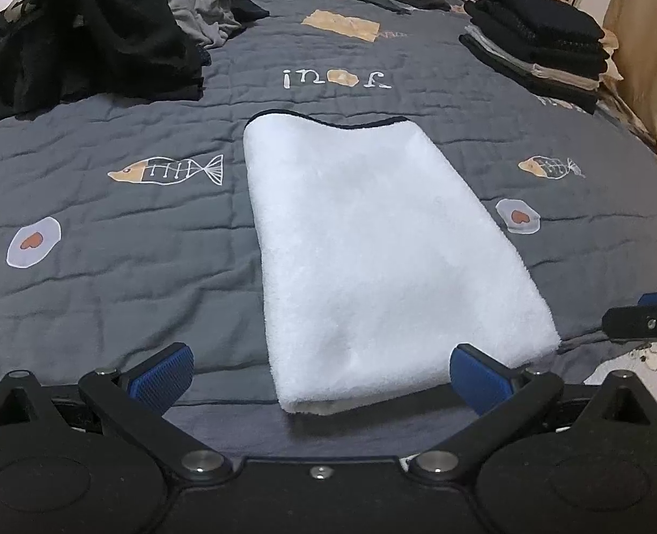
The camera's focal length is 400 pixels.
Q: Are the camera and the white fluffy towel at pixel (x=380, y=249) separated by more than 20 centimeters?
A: Yes
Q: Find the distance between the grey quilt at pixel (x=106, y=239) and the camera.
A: 35 centimeters
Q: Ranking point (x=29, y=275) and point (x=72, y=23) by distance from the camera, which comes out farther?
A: Point (x=72, y=23)
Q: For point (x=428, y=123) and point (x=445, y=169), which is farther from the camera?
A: Point (x=428, y=123)
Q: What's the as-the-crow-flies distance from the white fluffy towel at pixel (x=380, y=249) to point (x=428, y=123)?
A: 36 centimeters
